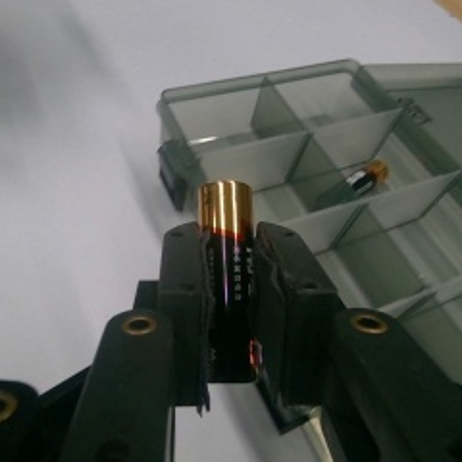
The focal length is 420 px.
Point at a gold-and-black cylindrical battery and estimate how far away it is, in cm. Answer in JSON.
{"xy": [224, 197], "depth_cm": 9.4}
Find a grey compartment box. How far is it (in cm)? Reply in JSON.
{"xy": [461, 251], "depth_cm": 22.9}
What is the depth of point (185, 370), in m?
0.07
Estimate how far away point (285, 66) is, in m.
0.32
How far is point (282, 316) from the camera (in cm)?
7.4
